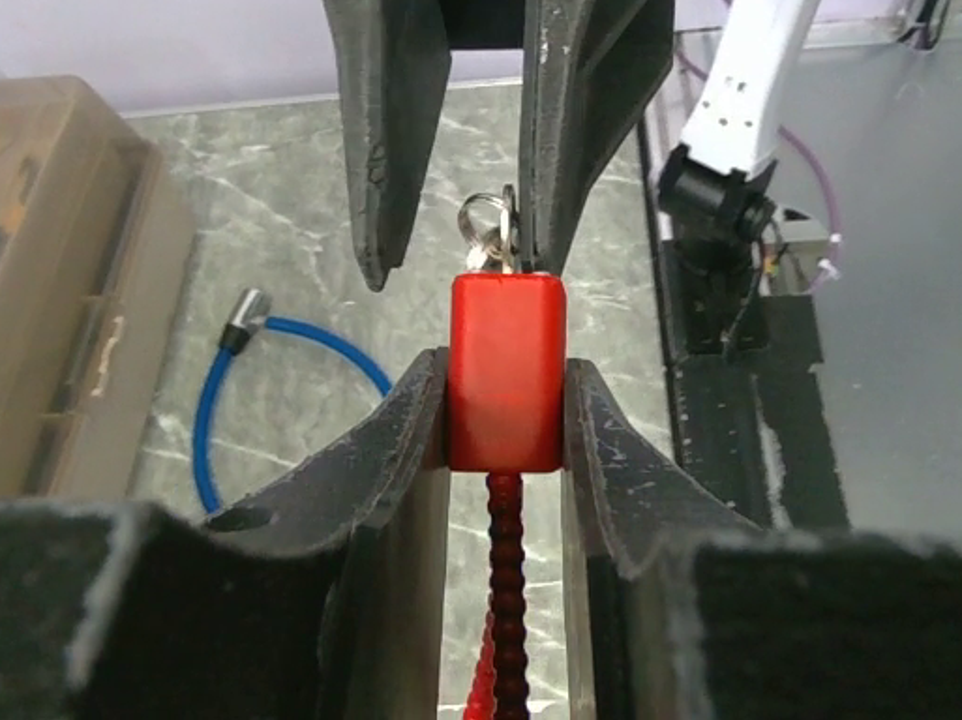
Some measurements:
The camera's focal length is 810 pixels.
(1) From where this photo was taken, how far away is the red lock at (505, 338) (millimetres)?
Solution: I'd say 123 mm.
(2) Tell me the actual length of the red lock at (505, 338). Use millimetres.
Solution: I make the red lock at (505, 338) about 29 mm.
